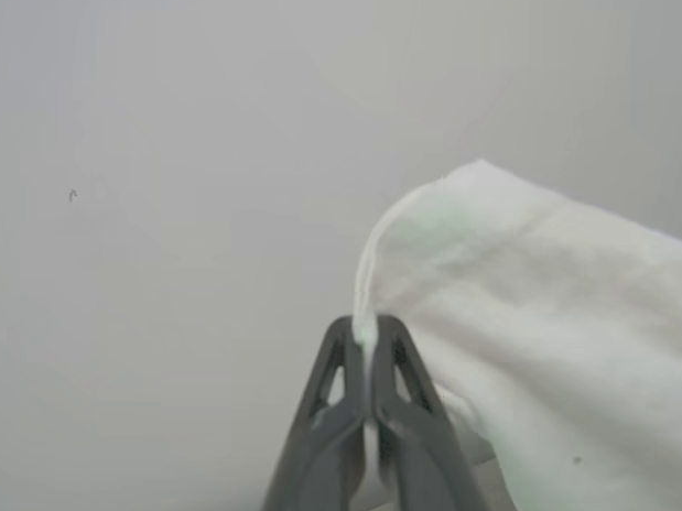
Operator: what is distance of pixel (661, 74) to the camera
Report lengths in millimeters. Just the number.
Robot: 440
Operator: How far from the camera would you say pixel (157, 293) is? Report lengths in millimeters. Just the number.
Robot: 434
Operator: How far from the camera would you say pixel (223, 303) is? Report lengths in millimeters. Just the number.
Robot: 454
Operator: Give an estimate of the distance between pixel (93, 366) and pixel (426, 116). Report lengths in millimeters. Just the number.
Robot: 332
Operator: Checking: how far is pixel (93, 366) from my camera right now? Report lengths in millimeters. Just the number.
Robot: 451
Operator: Could you estimate how far pixel (269, 240) is from the camera? Report lengths in millimeters. Just the number.
Robot: 429
